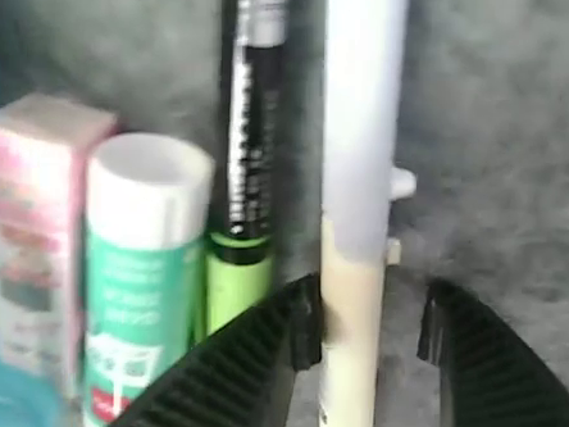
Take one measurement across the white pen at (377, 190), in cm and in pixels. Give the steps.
Real size: about 1.7 cm
Endpoints: (322, 189), (413, 191)
Size in pixels = sqrt((413 - 322)^2 + (191 - 189)^2) = 91 px
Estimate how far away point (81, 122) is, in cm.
10.0
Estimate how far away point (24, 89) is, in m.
0.10
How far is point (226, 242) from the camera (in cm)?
10.6
